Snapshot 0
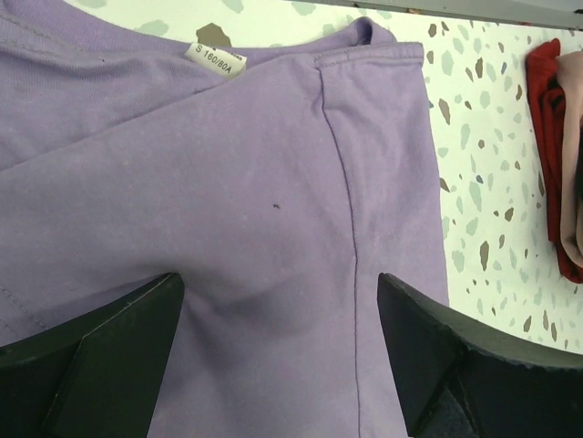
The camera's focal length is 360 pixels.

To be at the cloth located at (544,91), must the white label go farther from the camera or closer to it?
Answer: Farther.
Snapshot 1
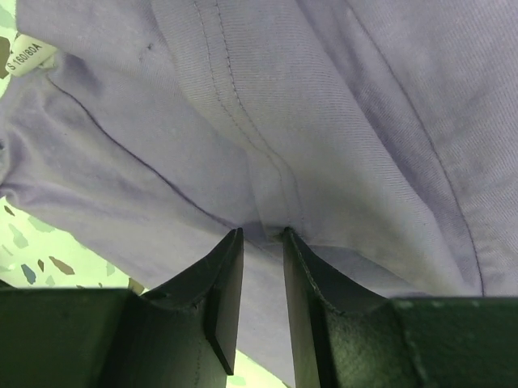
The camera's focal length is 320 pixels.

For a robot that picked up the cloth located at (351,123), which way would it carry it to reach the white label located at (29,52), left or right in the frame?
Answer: Left.
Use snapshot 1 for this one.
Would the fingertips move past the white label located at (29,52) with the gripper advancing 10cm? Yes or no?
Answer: Yes.
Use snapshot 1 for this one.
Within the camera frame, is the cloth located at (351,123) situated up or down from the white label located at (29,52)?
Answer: Down.
